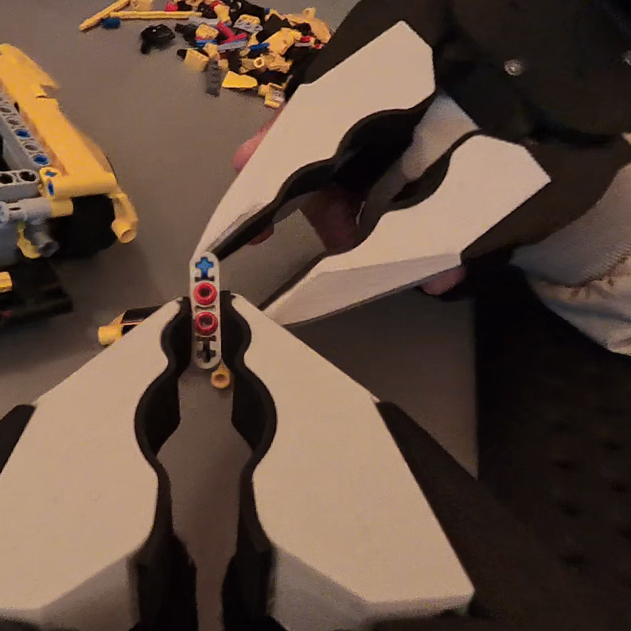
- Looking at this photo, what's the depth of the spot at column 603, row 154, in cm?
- About 19 cm.
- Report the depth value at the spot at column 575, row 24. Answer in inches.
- 8 in from the camera.
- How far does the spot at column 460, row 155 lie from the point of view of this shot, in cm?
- About 18 cm.
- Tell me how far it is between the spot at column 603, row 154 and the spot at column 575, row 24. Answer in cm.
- 4 cm or so.
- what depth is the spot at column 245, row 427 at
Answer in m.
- About 0.11 m from the camera.
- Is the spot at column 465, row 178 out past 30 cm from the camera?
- no
